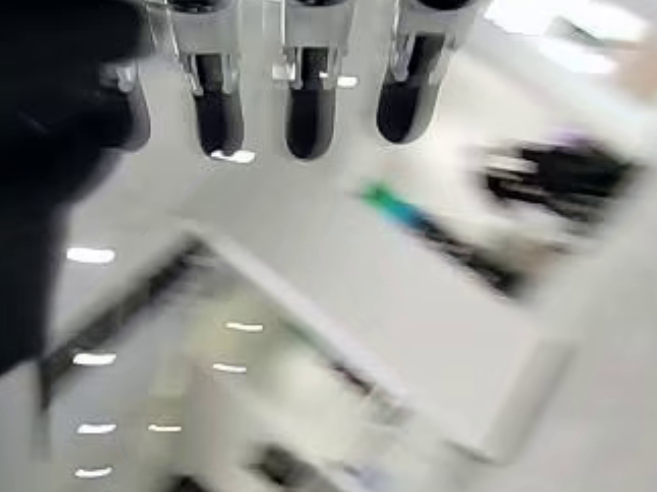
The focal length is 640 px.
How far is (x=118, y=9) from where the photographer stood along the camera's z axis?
7.9cm

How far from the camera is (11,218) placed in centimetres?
12.6

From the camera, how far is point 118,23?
81 mm

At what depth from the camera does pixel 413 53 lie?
19.4 centimetres

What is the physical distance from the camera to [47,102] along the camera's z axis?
0.095 meters
